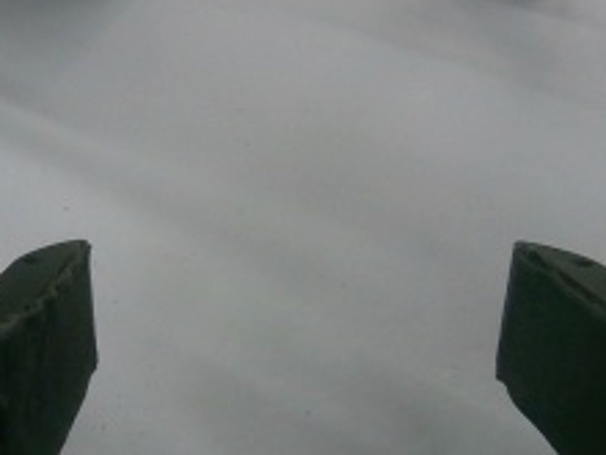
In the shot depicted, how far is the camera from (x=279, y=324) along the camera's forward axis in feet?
0.45

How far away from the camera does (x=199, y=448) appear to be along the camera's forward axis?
0.397 ft

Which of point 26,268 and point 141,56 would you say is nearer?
point 26,268

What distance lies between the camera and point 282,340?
5.32 inches

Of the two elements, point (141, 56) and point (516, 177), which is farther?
point (141, 56)

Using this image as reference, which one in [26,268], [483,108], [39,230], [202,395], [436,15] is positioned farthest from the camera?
[436,15]

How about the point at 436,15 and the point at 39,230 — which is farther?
the point at 436,15

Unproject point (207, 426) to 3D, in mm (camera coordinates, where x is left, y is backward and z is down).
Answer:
(20, -124, 42)

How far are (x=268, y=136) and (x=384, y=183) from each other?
0.114ft

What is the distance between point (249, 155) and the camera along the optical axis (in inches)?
6.46

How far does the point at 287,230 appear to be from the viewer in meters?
0.15

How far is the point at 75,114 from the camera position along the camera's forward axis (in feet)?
0.56

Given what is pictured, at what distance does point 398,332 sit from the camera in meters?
0.14

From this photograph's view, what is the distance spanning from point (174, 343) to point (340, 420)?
0.04 m

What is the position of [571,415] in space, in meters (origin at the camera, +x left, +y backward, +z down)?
(-0.035, -0.083, 0.025)

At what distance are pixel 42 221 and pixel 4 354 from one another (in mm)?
93

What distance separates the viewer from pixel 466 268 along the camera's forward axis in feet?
0.48

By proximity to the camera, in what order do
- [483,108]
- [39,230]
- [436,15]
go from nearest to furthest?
[39,230]
[483,108]
[436,15]

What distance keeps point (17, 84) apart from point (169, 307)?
0.303 ft

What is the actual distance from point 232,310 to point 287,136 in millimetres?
55

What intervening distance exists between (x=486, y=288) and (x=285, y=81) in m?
0.08

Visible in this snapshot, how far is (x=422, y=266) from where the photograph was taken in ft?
0.48

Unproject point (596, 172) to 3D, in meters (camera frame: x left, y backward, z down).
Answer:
(-0.076, -0.166, -0.014)
